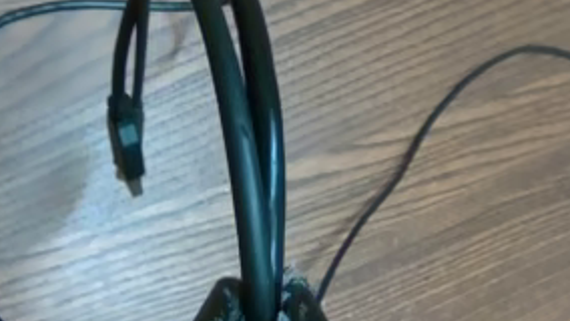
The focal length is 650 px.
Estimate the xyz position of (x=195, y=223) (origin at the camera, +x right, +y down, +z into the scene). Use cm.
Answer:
(-5.1, 3.5, 37.6)

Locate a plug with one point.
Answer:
(127, 147)

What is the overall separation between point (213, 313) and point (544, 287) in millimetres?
436

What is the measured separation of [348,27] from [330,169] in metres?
0.100

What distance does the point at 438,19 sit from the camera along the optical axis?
0.471m

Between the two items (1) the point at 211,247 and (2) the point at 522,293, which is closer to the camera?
(1) the point at 211,247

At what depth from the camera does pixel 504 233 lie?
1.518 ft

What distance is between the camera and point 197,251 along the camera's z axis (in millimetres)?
375

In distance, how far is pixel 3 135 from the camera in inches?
13.46

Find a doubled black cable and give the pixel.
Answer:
[229, 65]

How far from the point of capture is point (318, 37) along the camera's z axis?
42.8cm

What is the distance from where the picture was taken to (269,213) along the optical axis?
92mm

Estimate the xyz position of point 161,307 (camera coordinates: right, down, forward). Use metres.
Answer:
(-0.067, 0.079, 0.363)

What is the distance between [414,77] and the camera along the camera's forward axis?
0.454m

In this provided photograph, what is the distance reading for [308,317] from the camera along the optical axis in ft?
0.268

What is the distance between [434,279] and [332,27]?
178 millimetres

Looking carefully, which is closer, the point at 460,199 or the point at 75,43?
the point at 75,43

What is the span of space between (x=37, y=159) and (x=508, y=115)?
32.8 cm

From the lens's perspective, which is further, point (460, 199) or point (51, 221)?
point (460, 199)
